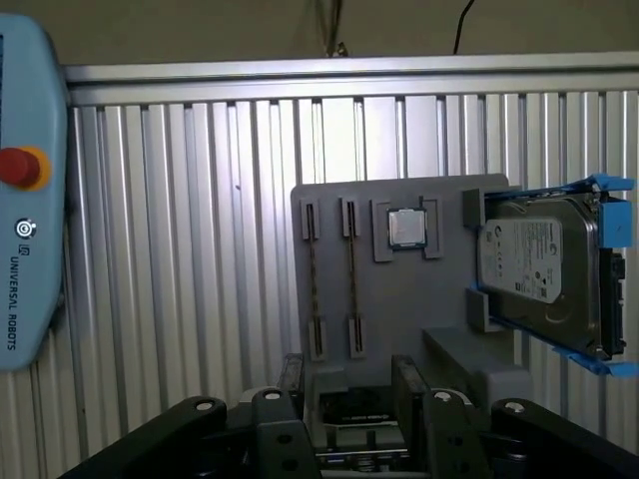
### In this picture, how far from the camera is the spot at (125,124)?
36.2cm or so.

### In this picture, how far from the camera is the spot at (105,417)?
37.8cm or so.

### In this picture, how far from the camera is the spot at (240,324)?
37.6cm or so.

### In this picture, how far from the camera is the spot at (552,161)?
37.9cm or so.

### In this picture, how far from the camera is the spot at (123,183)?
36.4cm or so.

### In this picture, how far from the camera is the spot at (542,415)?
9.8cm or so.

